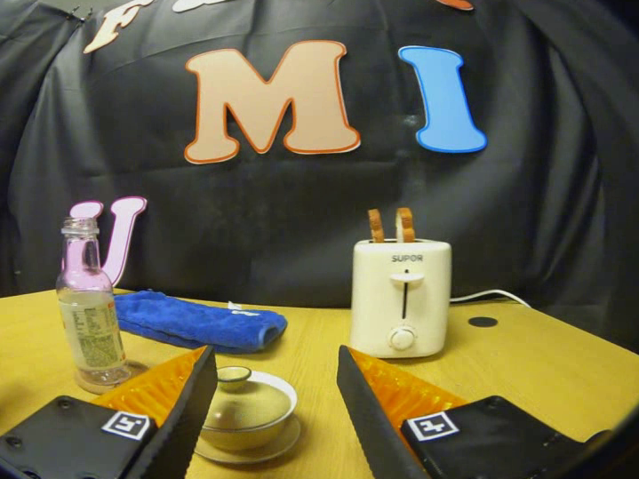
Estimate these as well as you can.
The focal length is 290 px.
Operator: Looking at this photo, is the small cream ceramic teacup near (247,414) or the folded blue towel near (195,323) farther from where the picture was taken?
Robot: The folded blue towel, I'd say.
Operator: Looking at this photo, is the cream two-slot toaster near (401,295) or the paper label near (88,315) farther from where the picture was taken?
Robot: The cream two-slot toaster, I'd say.
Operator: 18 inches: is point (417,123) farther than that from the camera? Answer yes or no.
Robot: yes
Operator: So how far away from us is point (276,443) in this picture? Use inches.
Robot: Somewhere near 6.5 inches.
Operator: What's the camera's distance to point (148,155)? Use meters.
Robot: 0.634 meters, roughly.
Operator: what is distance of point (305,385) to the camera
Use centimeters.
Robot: That's 30.0 centimeters.
